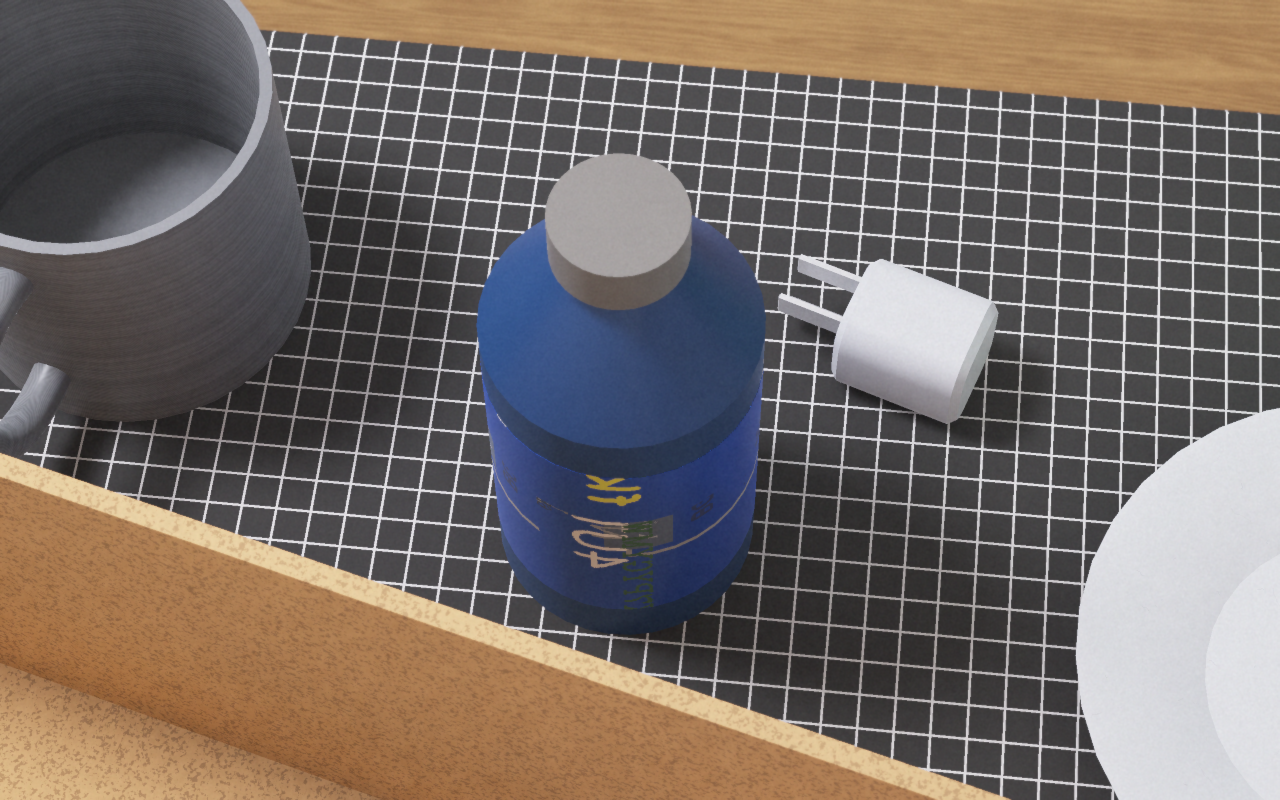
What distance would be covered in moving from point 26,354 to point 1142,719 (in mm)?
285

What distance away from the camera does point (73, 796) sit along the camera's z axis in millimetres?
635

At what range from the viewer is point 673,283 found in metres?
0.555

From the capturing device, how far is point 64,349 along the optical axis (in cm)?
65.7

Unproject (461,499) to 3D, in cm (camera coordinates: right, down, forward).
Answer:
(-4.5, 2.5, 67.6)

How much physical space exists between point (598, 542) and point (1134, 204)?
7.63 inches

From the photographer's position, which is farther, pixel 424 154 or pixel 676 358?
pixel 424 154

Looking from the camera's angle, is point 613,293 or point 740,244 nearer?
point 613,293

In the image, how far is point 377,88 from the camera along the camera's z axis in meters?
0.737

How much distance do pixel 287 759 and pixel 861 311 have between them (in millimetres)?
177

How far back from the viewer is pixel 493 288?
0.587m

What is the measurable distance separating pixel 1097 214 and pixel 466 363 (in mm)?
172

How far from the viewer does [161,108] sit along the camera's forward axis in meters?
0.715

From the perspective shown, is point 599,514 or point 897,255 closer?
point 599,514

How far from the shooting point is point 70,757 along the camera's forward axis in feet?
2.100

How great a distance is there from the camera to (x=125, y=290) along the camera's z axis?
0.634 metres

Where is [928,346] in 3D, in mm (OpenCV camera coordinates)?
(71, -13, 664)
